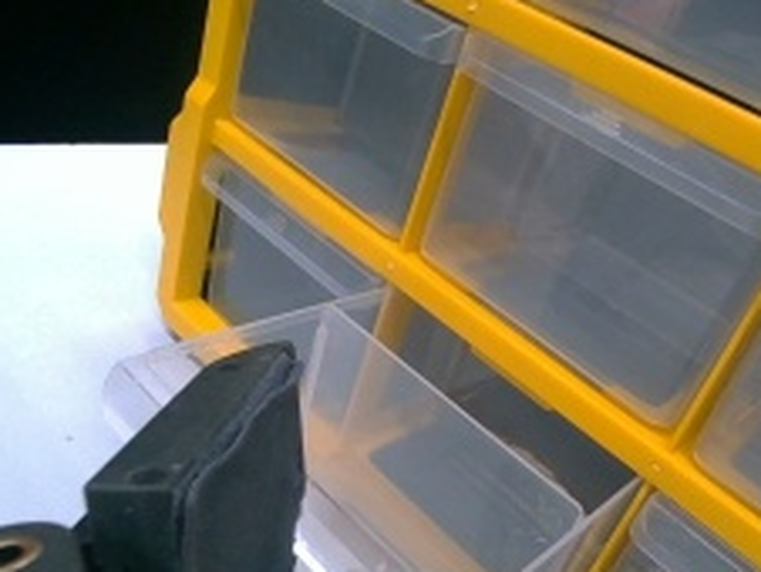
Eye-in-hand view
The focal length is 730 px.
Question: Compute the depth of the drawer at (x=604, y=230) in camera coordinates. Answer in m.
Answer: Approximately 0.224m.

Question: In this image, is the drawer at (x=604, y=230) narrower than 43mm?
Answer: No

